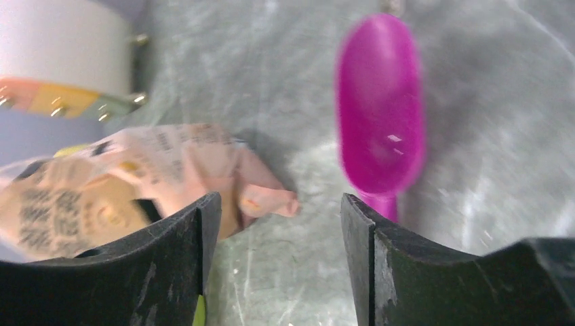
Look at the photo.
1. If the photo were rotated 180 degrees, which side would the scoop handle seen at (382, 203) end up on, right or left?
left
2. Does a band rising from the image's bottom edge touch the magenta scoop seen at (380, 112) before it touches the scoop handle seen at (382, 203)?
no
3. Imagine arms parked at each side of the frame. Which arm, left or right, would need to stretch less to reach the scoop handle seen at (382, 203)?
right
